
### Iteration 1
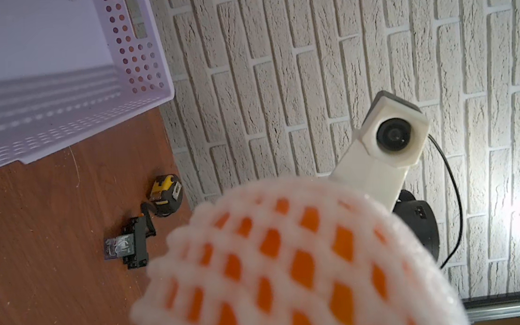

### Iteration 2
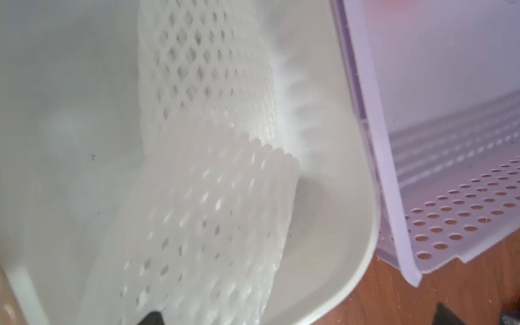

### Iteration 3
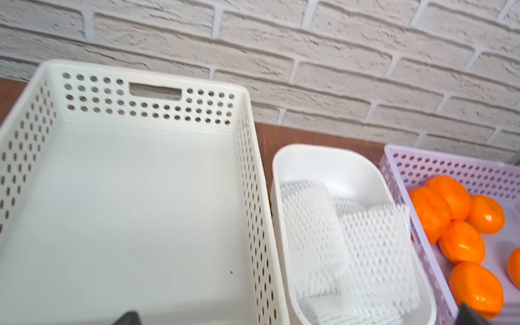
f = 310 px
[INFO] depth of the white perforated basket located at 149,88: 0.477 m
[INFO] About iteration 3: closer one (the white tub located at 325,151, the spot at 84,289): the spot at 84,289
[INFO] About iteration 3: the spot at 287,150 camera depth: 0.434 m
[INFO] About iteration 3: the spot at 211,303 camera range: 0.346 m
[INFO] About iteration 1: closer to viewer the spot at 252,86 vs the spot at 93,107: the spot at 93,107
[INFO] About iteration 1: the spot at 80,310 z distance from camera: 0.411 m
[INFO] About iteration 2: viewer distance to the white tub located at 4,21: 0.173 m
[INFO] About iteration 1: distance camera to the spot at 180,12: 0.630 m
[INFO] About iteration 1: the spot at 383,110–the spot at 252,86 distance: 0.499 m
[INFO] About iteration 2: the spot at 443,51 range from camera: 0.271 m
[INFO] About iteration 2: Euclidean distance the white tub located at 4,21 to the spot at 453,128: 0.333 m
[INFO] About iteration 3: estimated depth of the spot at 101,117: 0.479 m
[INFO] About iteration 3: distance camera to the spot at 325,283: 0.334 m
